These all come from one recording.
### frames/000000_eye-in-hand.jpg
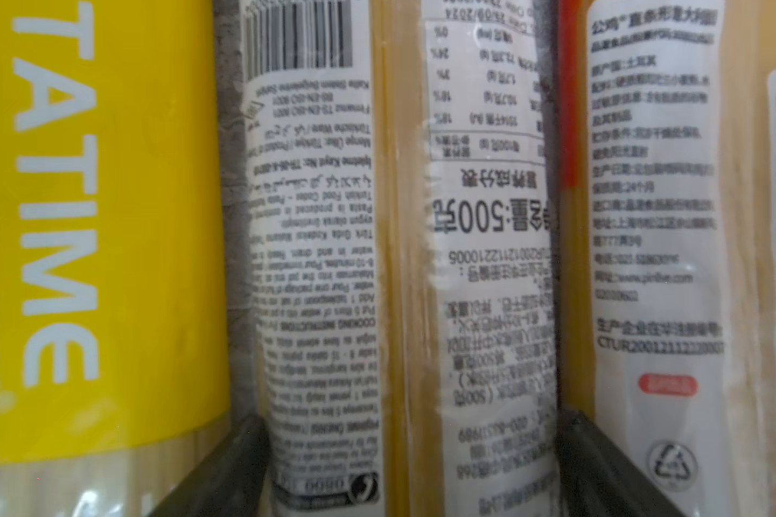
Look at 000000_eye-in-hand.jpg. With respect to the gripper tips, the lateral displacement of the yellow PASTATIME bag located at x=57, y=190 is 79 mm left.
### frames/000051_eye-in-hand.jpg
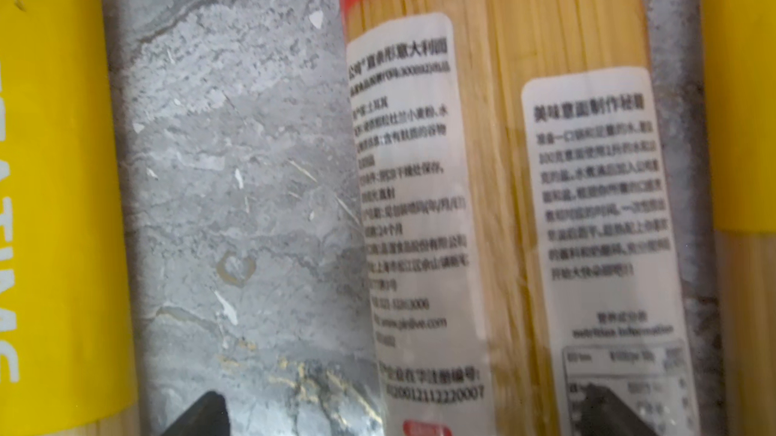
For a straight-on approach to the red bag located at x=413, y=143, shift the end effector 5 mm right and 50 mm up.
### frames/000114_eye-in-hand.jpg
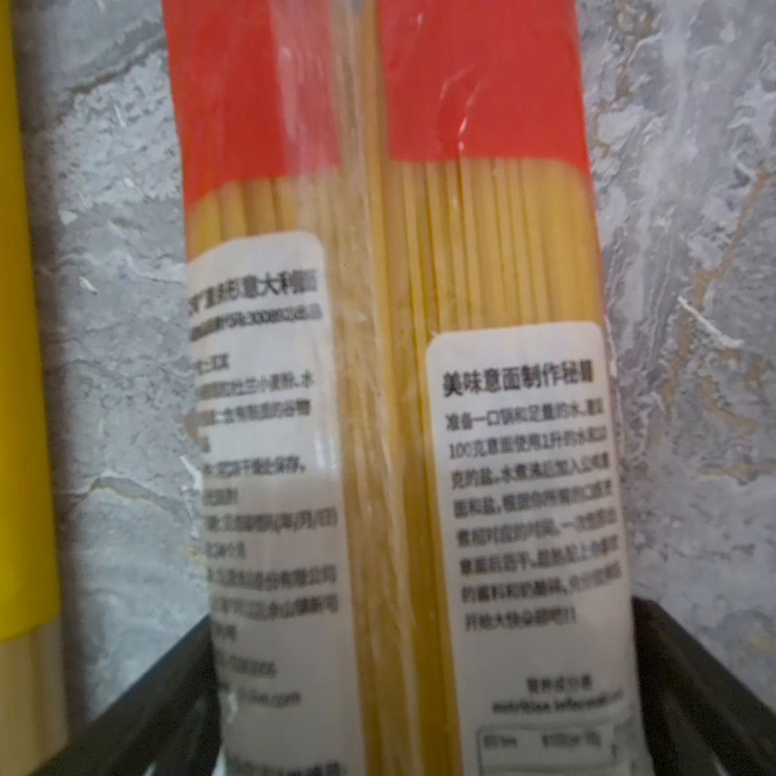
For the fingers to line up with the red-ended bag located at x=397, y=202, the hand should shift 4 mm left.
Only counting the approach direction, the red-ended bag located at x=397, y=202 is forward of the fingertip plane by 15 mm.
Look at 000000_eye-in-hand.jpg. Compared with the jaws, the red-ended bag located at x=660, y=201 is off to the right.
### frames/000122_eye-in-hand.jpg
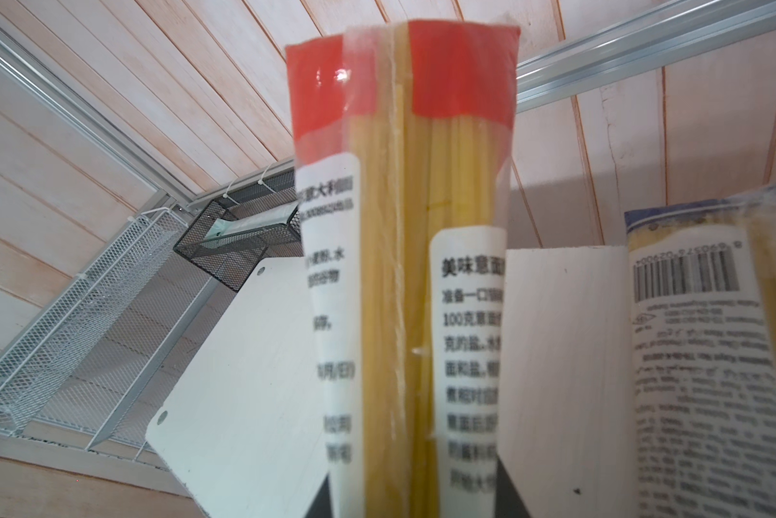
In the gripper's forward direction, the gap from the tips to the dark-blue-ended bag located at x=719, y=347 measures 17 mm.
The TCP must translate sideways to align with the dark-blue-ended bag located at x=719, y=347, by 101 mm right.
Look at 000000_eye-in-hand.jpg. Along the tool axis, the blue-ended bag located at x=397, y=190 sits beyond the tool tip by 26 mm.
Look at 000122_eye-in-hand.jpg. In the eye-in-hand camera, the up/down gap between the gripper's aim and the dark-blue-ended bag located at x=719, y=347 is 17 mm up.
